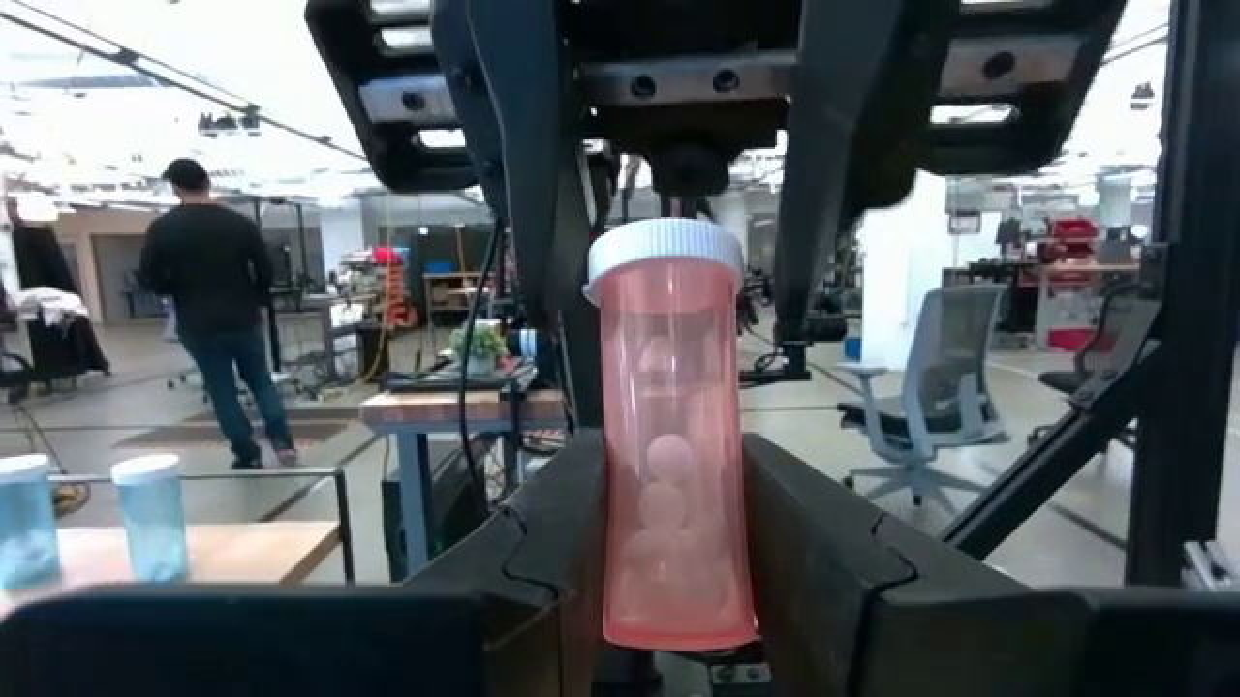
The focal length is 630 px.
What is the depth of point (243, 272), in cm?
313.4
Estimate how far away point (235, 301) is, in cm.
311.8
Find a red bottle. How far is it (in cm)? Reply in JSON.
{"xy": [671, 455], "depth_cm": 9.8}
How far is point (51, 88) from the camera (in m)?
4.536
